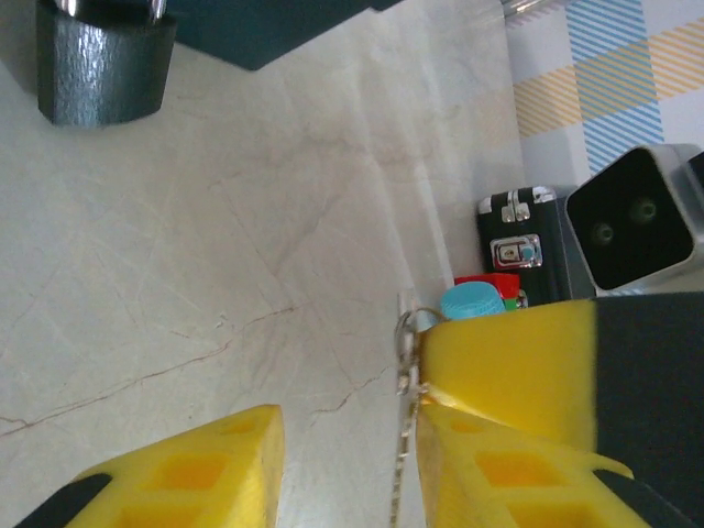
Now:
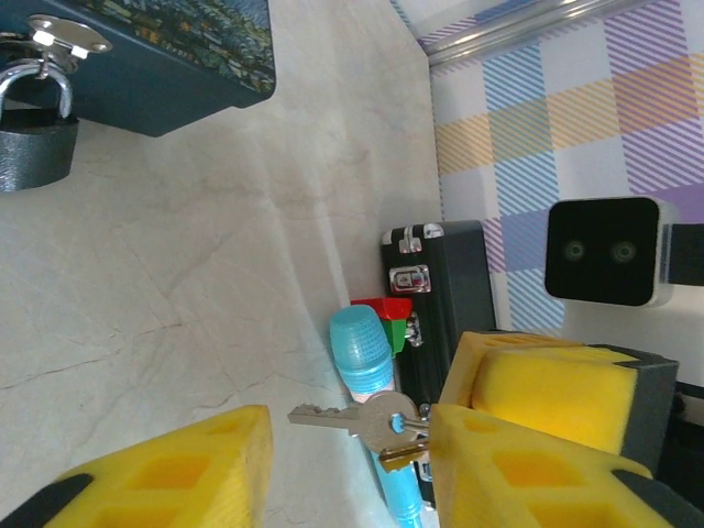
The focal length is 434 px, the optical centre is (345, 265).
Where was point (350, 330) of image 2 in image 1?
[471, 312]
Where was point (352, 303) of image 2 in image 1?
[458, 281]
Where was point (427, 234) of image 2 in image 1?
[536, 199]
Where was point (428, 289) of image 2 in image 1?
[539, 263]
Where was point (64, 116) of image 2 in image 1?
[157, 15]
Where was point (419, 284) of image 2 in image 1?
[528, 257]
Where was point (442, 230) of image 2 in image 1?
[554, 193]
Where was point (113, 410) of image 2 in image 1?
hidden
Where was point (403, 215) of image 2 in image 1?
[492, 181]
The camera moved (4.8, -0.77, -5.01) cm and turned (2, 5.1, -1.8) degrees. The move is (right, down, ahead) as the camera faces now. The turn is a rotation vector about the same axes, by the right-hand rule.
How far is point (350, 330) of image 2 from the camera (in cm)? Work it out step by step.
Same point in image 1: (471, 312)
Lens distortion: small
Without the rotation = (471, 312) rotated by (-2, -5.1, 1.8) degrees = (429, 330)
Parallax in x = 429 − 350 = 79 px
Pixels from centre = 429 − 345 = 84 px
Depth = (focal length × move right − pixels from centre × move ahead) ÷ parallax = (434 × 4.8 − 84 × (-5.01)) ÷ 79 = (2083.2 − (-420.84)) ÷ 79 = 2504.04 ÷ 79 = 31.7 cm
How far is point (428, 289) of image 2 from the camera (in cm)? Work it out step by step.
Same point in image 1: (539, 263)
Lens distortion: small
Without the rotation = (539, 263) rotated by (-2, -5.1, 1.8) degrees = (494, 283)
Parallax in x = 494 − 428 = 66 px
Pixels from centre = 494 − 345 = 149 px
Depth = (focal length × move right − pixels from centre × move ahead) ÷ parallax = (434 × 4.8 − 149 × (-5.01)) ÷ 66 = (2083.2 − (-746.49)) ÷ 66 = 2829.69 ÷ 66 = 42.9 cm
